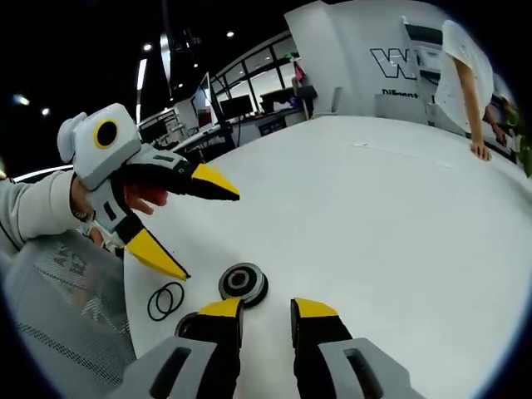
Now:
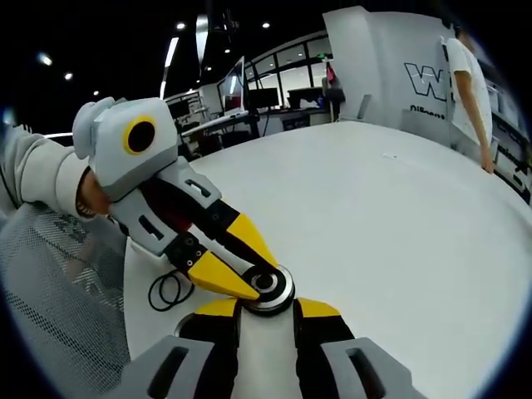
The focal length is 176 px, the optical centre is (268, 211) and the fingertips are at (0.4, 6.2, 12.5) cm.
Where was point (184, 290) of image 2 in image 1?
[176, 300]
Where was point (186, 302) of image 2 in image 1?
[179, 310]
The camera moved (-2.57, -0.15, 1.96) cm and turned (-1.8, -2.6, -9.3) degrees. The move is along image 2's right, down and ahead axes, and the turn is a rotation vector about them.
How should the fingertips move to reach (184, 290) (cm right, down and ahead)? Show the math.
Same point in image 1: (176, 300)
Lens distortion: too large to triangulate
Depth: about 14.4 cm
Right of the camera: about -8.0 cm
Down from the camera: about 7.6 cm
From the fingertips = (right, down, depth) - fingertips = (-8.0, 7.6, 14.4) - (0.4, 6.2, 12.5) = (-8.4, 1.4, 1.9) cm
Would the fingertips close on that exact spot? no
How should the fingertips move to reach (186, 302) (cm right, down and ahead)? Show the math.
Same point in image 1: (179, 310)
Lens distortion: too large to triangulate
Depth: about 13.3 cm
Right of the camera: about -7.5 cm
Down from the camera: about 8.3 cm
From the fingertips = (right, down, depth) - fingertips = (-7.5, 8.3, 13.3) - (0.4, 6.2, 12.5) = (-7.9, 2.1, 0.8) cm
Would the fingertips close on that exact spot? no
